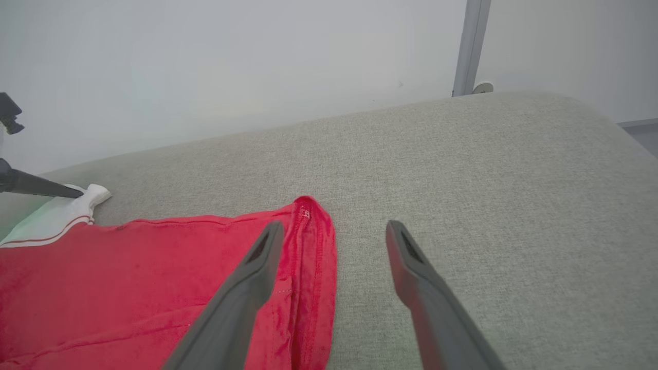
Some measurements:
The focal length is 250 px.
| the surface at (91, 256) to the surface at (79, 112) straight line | 0.43 m. |
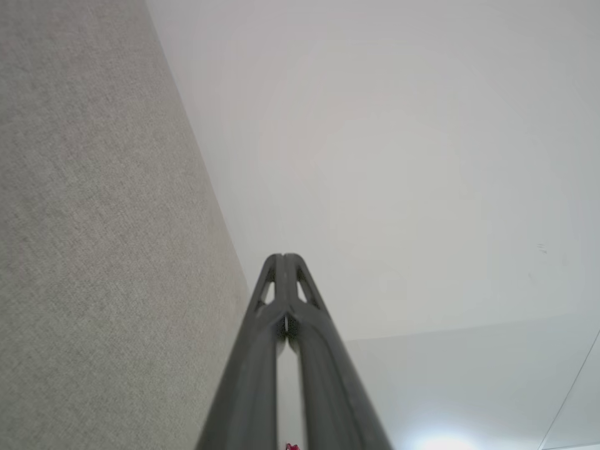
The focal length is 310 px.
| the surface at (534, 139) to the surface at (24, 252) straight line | 0.63 m. |
